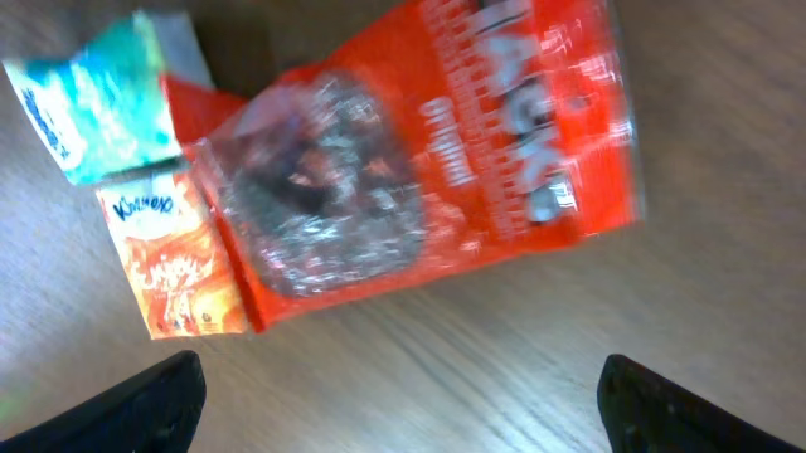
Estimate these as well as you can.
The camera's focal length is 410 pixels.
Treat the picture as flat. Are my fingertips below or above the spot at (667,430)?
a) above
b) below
a)
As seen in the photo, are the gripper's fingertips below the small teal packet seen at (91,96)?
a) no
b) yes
b)
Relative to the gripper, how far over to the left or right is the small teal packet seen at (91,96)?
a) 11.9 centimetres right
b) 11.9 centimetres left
b)
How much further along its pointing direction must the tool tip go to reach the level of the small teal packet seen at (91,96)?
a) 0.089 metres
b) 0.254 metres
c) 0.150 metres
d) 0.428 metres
a)
